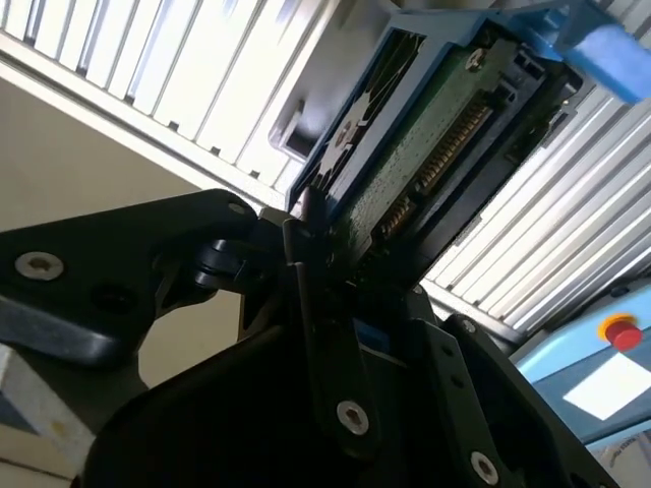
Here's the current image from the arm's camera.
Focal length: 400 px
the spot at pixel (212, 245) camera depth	9.6 cm
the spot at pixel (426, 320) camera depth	10.7 cm
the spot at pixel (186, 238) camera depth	8.8 cm
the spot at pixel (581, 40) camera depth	7.4 cm
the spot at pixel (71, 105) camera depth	33.8 cm
